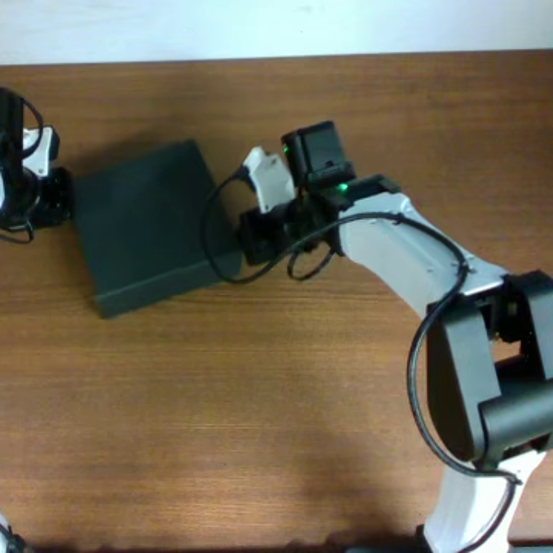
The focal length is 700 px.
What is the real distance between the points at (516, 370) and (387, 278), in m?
0.14
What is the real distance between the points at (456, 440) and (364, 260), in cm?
19.3
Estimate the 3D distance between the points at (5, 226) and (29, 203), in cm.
7.3
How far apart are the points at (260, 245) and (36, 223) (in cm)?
27.7
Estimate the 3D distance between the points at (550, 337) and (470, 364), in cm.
6.3
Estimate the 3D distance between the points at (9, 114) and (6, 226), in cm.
15.3
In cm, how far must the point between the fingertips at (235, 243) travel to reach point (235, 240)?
1.0
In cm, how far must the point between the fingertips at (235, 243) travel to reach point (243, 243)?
1.5
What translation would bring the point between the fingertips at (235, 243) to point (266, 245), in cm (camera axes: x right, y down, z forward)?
2.9, 0.7, -10.0
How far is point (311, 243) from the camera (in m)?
0.80
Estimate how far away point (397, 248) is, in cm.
59.1
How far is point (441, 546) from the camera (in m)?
0.66
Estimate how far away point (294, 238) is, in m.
0.81
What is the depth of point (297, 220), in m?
0.79
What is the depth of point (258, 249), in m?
0.82
